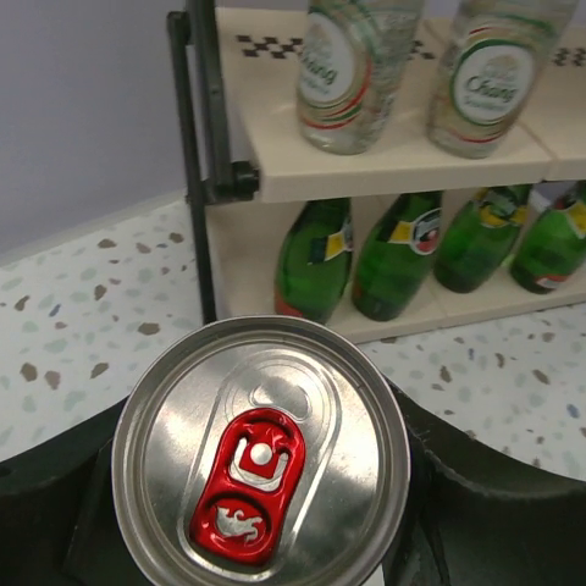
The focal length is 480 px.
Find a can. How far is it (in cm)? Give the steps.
Location: (261, 452)
Edge pixels: (112, 451), (408, 451)
Span in the image = 408 - 112 = 296 px
True span ≈ 5.1 cm
Depth = focal length · true span / span in the image = 480 · 5.1 / 296 = 8.3 cm
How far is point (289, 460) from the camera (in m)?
0.081
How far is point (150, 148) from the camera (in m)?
0.553
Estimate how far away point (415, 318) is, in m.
0.512
